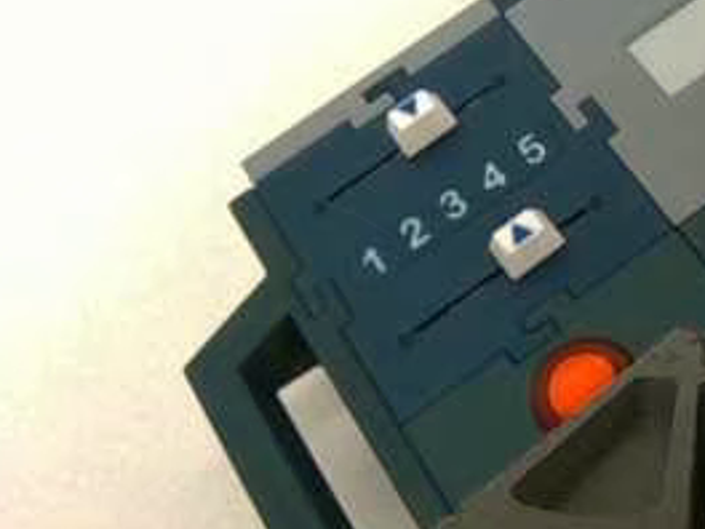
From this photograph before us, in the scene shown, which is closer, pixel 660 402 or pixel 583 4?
pixel 660 402

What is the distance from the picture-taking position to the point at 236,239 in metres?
0.50

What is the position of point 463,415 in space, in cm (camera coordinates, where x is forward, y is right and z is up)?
(34.1, 3.3, -4.4)

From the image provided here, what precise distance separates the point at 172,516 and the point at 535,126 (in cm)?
20.9

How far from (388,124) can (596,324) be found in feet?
0.33

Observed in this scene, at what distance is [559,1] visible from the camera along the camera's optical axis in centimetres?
38.0

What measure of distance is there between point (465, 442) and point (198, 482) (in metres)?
0.16

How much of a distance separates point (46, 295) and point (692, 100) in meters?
0.29

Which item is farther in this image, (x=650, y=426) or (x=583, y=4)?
(x=583, y=4)

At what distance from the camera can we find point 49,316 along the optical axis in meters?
0.52

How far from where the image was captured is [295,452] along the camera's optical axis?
0.36m

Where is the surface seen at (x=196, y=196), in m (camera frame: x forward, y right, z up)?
(0.515, -0.062, 0.029)

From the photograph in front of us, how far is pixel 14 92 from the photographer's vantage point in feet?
1.88

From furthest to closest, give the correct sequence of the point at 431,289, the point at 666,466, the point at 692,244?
the point at 431,289 → the point at 692,244 → the point at 666,466

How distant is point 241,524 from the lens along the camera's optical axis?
1.493ft

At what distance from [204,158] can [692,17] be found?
0.775ft

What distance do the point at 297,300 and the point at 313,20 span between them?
19.3 centimetres

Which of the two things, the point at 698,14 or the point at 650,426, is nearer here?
the point at 650,426

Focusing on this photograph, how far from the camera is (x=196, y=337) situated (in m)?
0.49

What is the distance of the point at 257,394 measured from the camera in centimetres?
37.3

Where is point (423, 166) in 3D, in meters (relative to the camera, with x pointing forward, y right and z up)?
(0.376, 0.023, 0.031)

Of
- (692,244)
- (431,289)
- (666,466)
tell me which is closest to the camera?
(666,466)

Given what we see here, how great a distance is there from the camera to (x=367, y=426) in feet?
1.15
